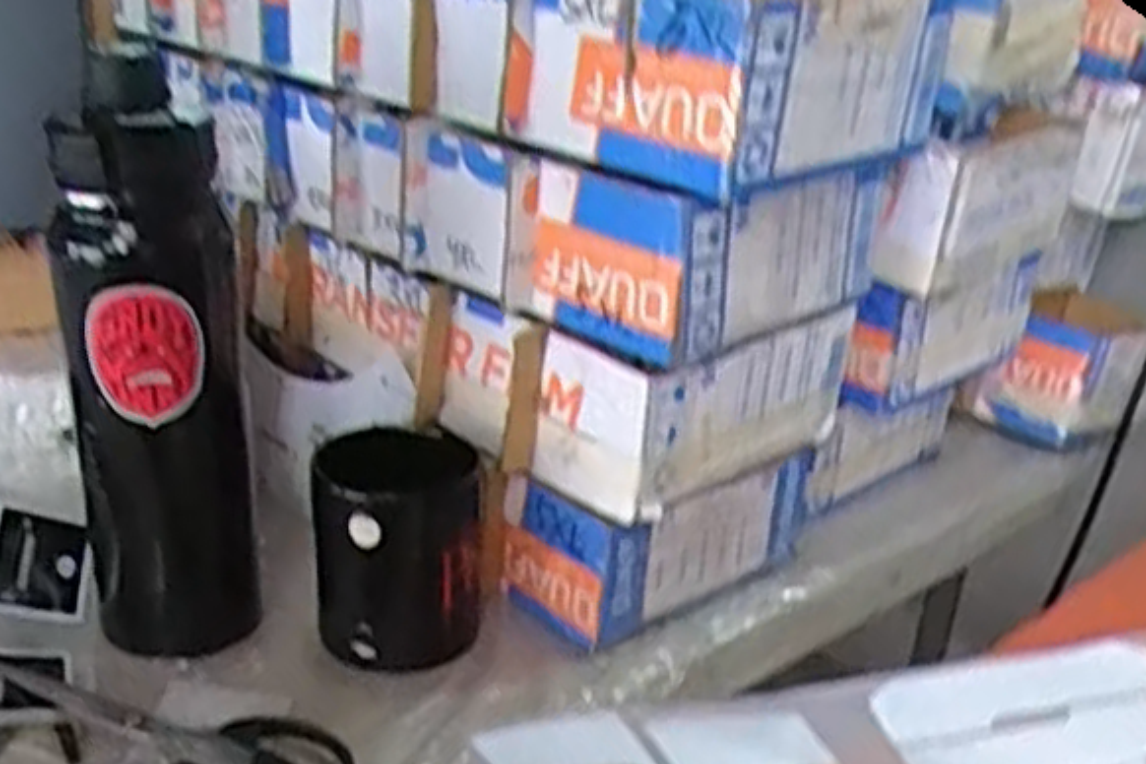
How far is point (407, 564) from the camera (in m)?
0.58
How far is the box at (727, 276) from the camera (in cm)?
59.7
